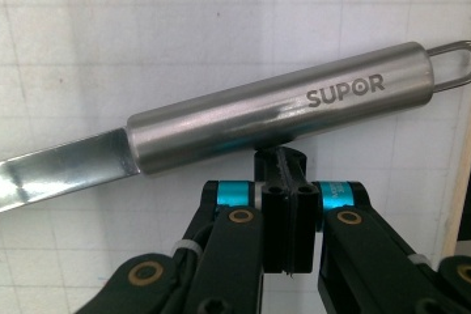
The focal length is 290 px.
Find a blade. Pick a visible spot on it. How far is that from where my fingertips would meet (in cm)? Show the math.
Where the fingertips would meet: pixel (274, 175), depth ≈ 11.4 cm
Blade: pixel (71, 166), depth ≈ 10.3 cm
Forward = object depth - fingertip depth = 10.3 - 11.4 = -1.1 cm
Right of the fingertips ≈ -7.5 cm
Down from the fingertips ≈ -0.4 cm
Distance = √(forward² + right² + down²) = √((-1.1)² + (-7.5)² + (-0.4)²) = 7.6 cm
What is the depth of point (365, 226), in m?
0.063
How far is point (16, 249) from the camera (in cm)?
12.7
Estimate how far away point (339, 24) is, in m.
0.100
